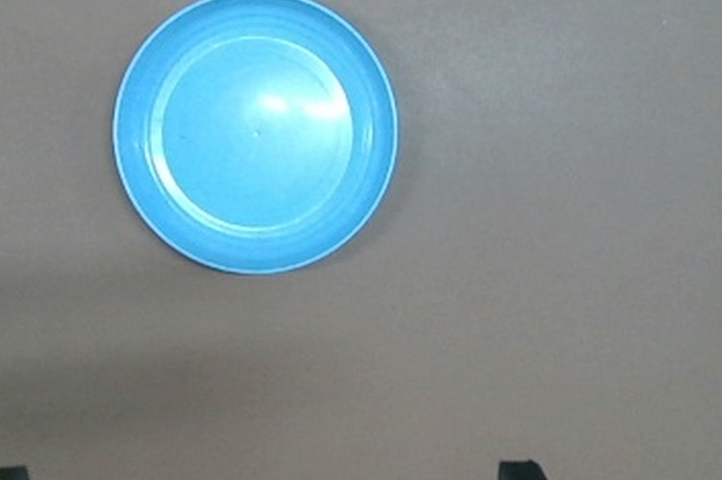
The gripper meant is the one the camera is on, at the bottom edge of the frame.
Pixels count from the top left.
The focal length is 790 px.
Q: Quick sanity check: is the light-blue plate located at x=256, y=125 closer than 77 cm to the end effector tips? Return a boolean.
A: true
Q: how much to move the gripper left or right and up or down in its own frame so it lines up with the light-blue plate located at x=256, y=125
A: 2.9 cm left, then 5.8 cm up
